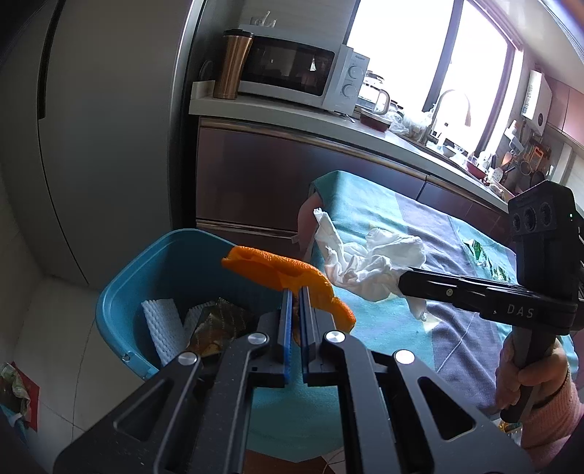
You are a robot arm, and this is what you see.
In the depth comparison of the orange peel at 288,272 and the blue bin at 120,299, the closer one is the orange peel.
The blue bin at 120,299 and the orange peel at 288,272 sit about 0.223 m from each other.
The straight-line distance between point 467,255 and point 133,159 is 0.767 m.
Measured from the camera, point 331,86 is 0.576 m away.
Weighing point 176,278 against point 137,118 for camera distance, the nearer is point 176,278.
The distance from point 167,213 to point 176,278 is 0.302 m.
